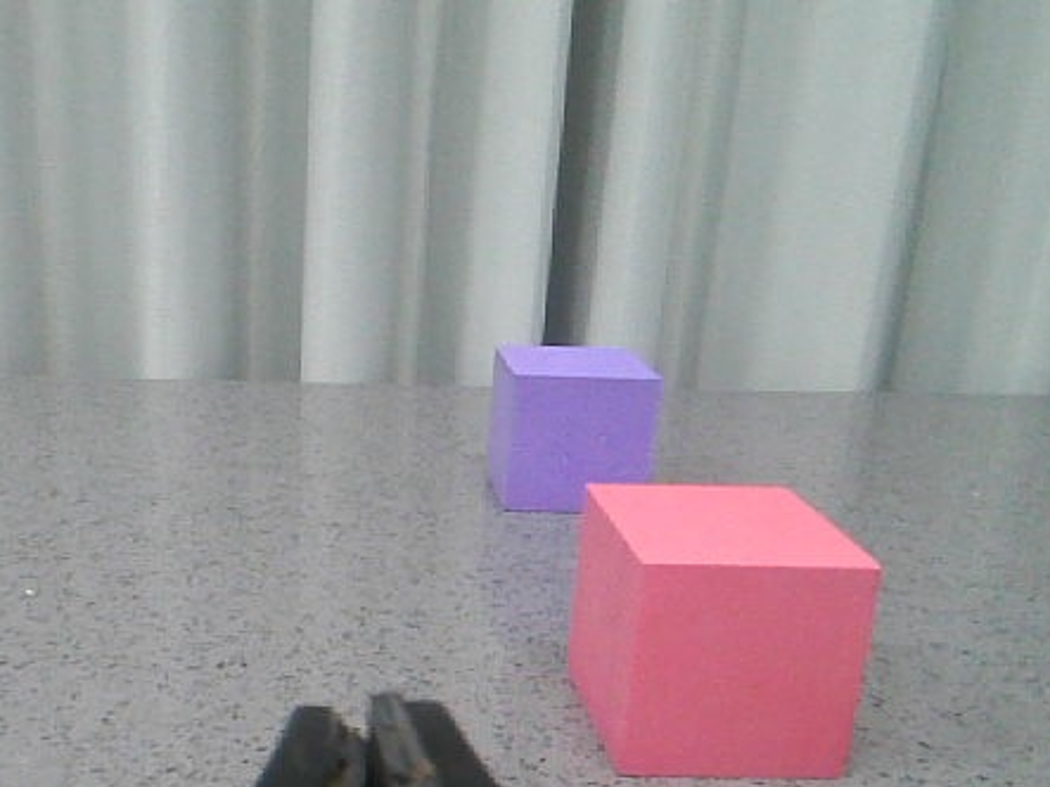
**Question:** Can you estimate how wide the pinkish-red cube located at <726, 603> actually is in centimeters?
**Answer:** 8.3

**Question:** What's the as-the-crow-flies distance from the pinkish-red cube located at <726, 603> to the purple cube located at <574, 408> in centimeters?
**Answer:** 20.5

